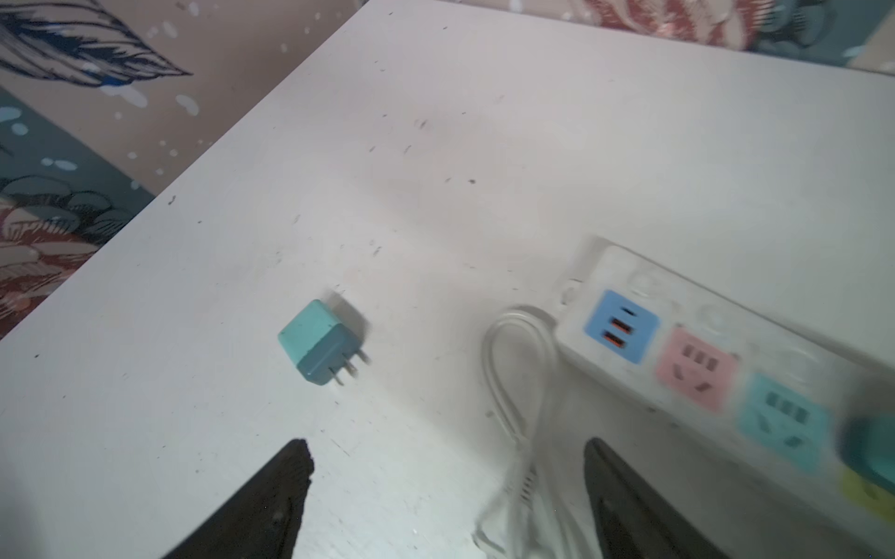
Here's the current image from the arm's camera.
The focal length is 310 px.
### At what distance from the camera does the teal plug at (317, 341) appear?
8.8 inches

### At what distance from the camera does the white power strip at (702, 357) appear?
7.1 inches

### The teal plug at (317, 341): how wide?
2.0 inches

